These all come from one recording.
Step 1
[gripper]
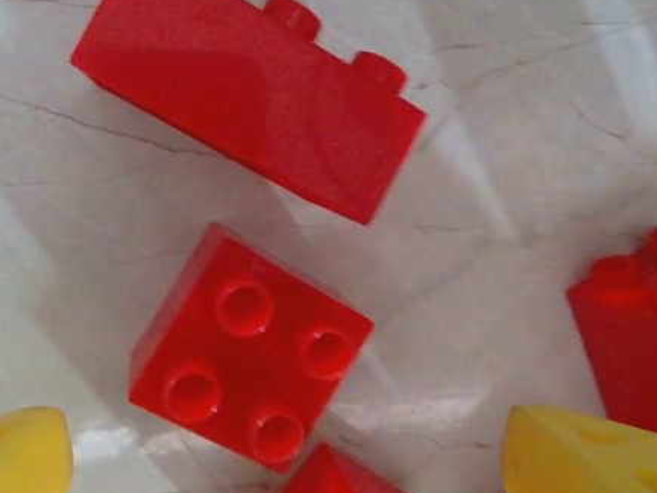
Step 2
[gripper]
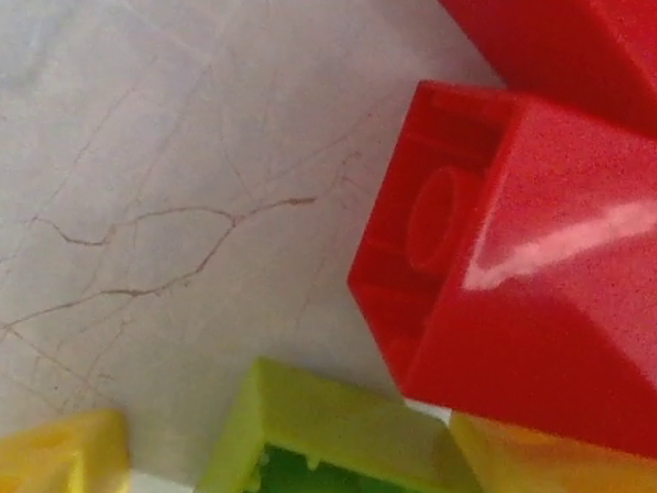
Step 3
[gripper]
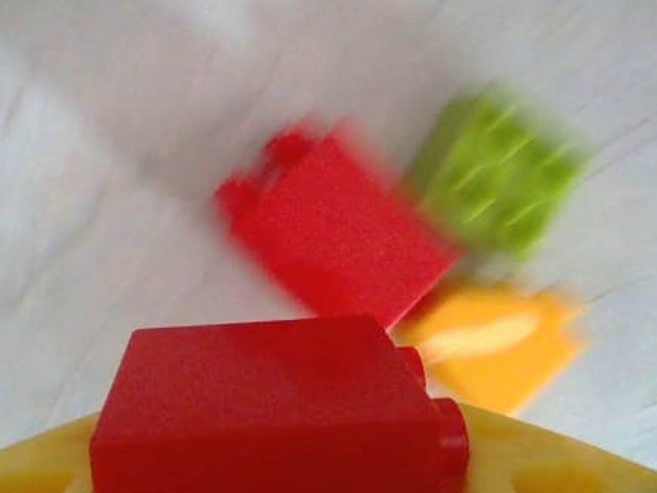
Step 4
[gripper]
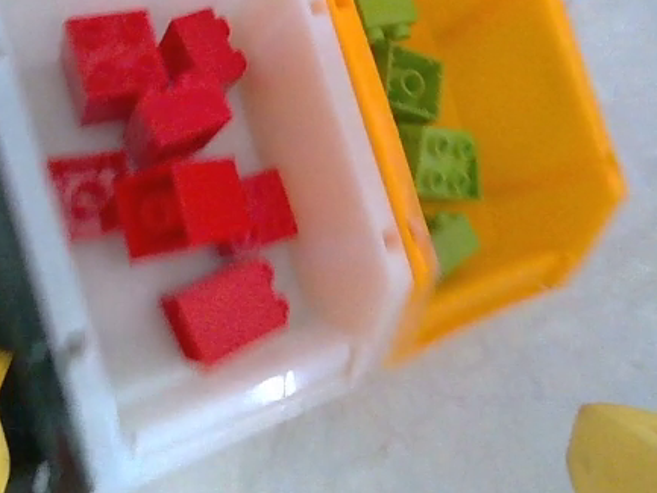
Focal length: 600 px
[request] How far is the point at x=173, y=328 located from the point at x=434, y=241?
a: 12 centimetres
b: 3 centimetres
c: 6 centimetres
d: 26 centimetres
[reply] a
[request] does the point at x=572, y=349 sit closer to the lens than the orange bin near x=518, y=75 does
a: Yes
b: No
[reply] b
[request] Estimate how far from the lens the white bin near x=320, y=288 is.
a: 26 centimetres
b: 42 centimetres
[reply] a
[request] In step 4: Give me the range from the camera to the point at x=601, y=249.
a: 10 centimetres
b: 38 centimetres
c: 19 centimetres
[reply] b
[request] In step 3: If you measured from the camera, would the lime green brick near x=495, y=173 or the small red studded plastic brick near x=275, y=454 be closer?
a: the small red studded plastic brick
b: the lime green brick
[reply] a
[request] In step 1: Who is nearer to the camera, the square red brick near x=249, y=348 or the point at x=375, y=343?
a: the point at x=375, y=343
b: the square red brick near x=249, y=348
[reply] b
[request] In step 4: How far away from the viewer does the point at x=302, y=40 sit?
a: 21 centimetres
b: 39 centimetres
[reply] a
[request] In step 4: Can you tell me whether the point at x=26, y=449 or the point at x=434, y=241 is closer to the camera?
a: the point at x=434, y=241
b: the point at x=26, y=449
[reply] b
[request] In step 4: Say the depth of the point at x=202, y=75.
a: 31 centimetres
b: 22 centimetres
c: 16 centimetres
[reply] b
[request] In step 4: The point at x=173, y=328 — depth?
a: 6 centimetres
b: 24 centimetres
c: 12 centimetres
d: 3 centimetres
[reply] b
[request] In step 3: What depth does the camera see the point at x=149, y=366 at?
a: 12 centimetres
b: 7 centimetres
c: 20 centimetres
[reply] b
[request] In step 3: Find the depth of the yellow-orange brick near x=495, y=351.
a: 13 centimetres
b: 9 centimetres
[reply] a
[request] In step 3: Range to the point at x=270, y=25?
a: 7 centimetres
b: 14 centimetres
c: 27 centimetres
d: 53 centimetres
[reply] b
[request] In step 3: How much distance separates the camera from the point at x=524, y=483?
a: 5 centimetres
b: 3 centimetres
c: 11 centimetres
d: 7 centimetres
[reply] d
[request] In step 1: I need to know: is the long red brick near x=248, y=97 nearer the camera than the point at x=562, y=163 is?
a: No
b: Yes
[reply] b
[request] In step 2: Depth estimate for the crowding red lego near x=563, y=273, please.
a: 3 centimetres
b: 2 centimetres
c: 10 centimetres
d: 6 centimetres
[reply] d
